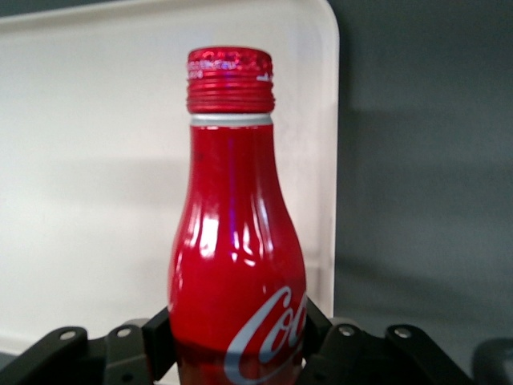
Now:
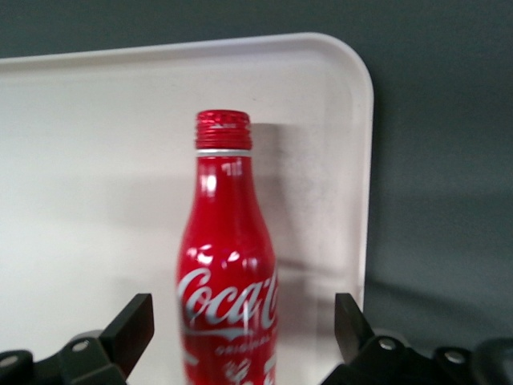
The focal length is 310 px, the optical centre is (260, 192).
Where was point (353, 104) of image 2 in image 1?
[323, 47]
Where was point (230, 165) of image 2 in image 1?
moved
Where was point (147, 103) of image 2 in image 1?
[130, 57]
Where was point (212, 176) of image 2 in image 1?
moved
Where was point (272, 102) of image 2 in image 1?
hidden
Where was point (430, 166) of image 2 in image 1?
[395, 104]
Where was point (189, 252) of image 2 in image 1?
moved
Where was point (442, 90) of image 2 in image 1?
[406, 29]
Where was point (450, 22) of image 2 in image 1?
out of view
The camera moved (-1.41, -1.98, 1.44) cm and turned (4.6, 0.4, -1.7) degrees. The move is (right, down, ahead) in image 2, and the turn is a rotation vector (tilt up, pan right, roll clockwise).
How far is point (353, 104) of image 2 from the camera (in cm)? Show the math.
In image 1: (323, 47)
Lens distortion: small
Corrected for the turn = (323, 47) rotated by (-4.6, -0.4, 1.7) degrees = (322, 78)
Disparity in x = 322 − 353 = -31 px
Pixels from centre = 322 − 260 = 62 px
Depth = (focal length × move right − pixels from centre × move ahead) ÷ disparity = (310 × (-1.41) − 62 × 1.44) ÷ (-31) = (-437.1 − 89.28) ÷ (-31) = -526.38 ÷ (-31) = 17.0 cm
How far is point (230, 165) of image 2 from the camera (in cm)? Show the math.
In image 1: it moved, so can't triangulate
Depth ≈ 14.8 cm
